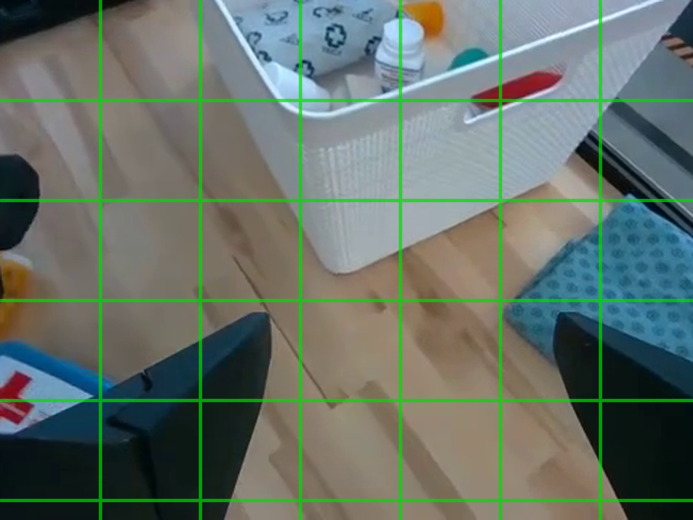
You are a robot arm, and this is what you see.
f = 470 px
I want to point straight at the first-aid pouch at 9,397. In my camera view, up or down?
down
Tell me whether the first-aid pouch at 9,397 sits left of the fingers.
yes
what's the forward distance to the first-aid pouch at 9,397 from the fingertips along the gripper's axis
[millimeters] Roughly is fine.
166 millimeters
